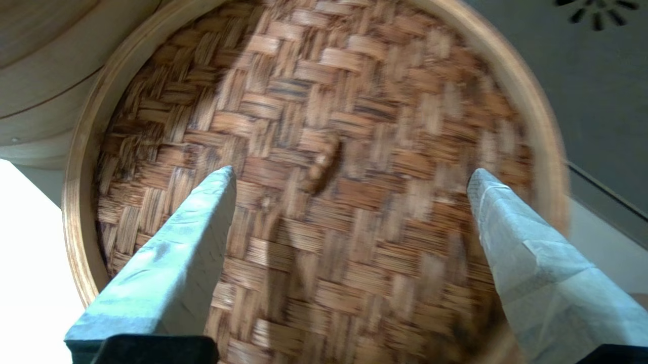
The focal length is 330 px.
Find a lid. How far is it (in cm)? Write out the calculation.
Location: (324, 91)
Edge pixels: (95, 182), (533, 182)
Span in the image = 533 - 95 = 438 px
Actual span ≈ 24.1 cm
Depth = focal length × actual span / span in the image = 330 × 24.1 / 438 = 18.2 cm
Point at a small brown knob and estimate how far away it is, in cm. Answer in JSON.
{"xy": [322, 167], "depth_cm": 16.8}
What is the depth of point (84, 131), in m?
0.174
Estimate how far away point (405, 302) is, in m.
0.159
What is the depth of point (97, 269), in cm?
16.0
